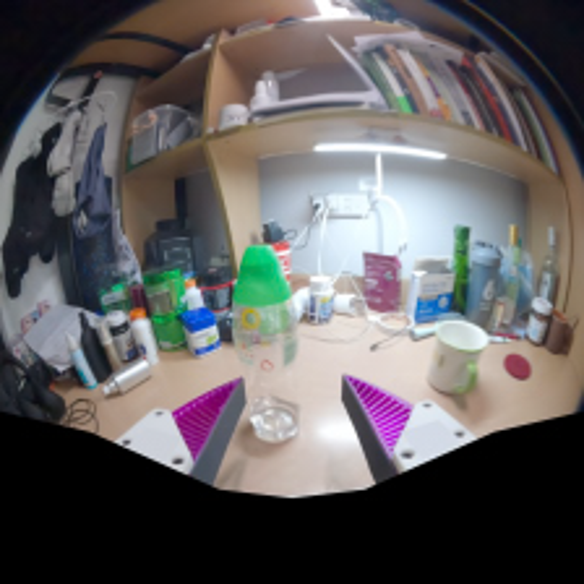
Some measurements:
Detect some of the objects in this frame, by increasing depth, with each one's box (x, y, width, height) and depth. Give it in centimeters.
white mug: [428, 321, 62, 73], 24.7 cm
silver cylindrical bottle: [102, 357, 49, 39], 30.7 cm
white mug: [219, 104, 31, 26], 35.2 cm
gray water bottle: [464, 240, 37, 88], 39.1 cm
blue and white box: [407, 271, 47, 52], 48.1 cm

